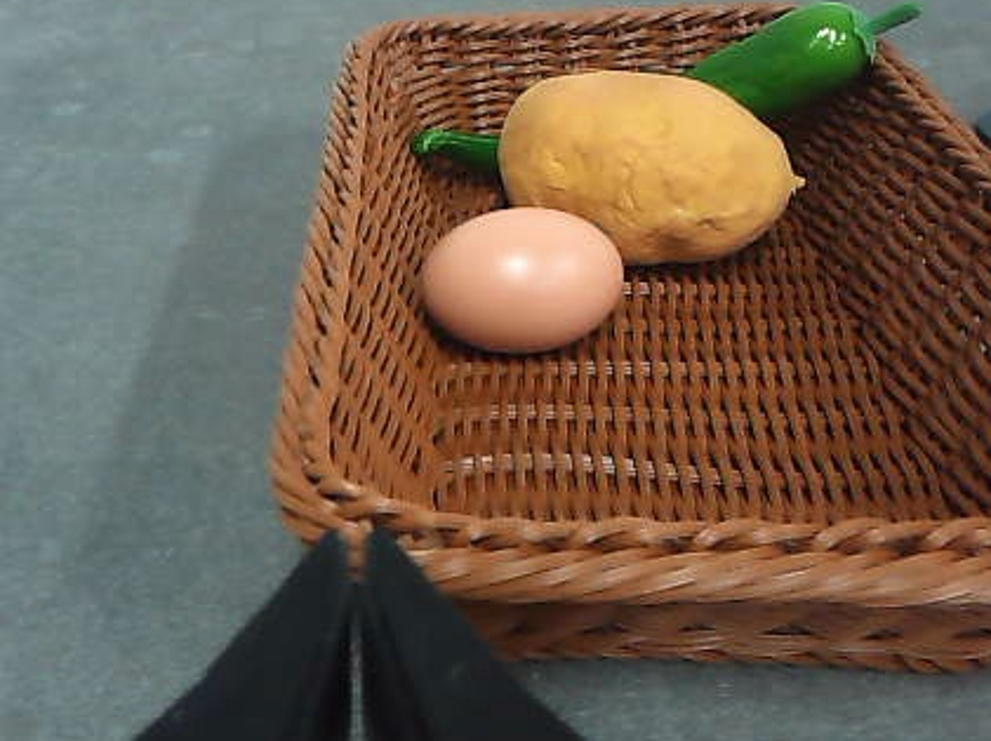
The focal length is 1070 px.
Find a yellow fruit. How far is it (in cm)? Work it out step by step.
Location: (660, 161)
Edges: (520, 97), (769, 226)
Span in pixels = sqrt((769 - 520)^2 + (226 - 97)^2) = 280 px
Physical span ≈ 9.0 cm
Distance from the camera = focal length * physical span / span in pixels = 1070 * 9.0 / 280 = 34.4 cm
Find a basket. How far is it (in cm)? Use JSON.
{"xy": [813, 455], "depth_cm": 28.7}
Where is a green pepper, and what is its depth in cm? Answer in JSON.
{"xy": [817, 45], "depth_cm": 36.7}
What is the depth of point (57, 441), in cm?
32.1
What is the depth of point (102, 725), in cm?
23.8
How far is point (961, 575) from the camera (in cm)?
18.5
